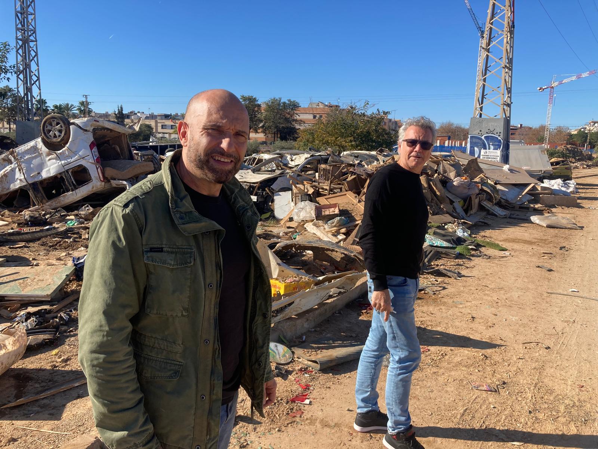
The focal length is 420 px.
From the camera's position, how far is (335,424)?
3.31 meters

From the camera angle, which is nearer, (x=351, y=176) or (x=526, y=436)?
(x=526, y=436)

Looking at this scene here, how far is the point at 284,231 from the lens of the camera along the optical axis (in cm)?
995

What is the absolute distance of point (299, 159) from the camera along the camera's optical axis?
14812 millimetres

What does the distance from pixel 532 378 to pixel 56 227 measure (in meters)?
10.2

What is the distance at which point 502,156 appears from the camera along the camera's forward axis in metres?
22.9

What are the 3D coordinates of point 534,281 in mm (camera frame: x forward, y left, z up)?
(7086, -3940, -953)

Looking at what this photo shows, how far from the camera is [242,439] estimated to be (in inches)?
122

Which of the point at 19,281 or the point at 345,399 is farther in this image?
the point at 19,281

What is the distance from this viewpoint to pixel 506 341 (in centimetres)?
478

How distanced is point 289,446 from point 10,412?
7.30ft

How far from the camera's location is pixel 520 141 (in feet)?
105

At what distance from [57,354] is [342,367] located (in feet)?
9.49

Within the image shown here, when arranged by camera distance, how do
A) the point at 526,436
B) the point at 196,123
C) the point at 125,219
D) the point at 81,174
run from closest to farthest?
the point at 125,219 → the point at 196,123 → the point at 526,436 → the point at 81,174

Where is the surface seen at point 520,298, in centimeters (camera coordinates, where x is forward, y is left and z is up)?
(622, -326, -109)

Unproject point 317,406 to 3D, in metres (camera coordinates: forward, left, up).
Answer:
(3.54, -0.16, -1.52)

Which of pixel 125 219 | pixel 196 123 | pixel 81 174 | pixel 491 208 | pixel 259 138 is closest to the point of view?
pixel 125 219

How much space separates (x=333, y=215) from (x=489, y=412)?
7.17 metres

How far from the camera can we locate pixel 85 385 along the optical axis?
3.78 m

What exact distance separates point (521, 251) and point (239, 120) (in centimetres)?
918

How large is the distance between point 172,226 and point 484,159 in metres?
20.2

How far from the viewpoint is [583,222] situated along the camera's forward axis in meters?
12.8

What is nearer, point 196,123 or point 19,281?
point 196,123
